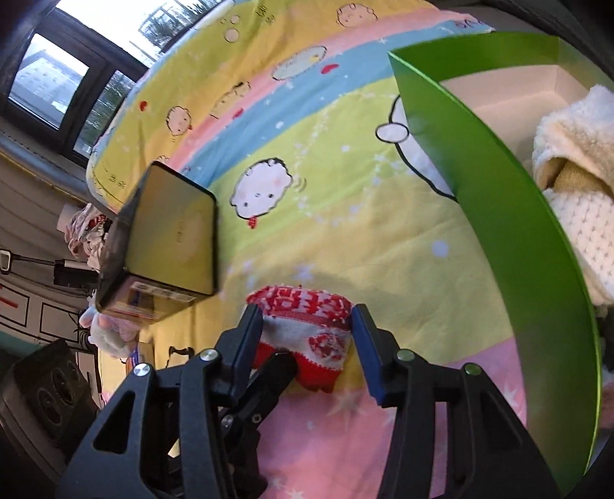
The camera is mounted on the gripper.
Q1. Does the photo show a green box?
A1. yes

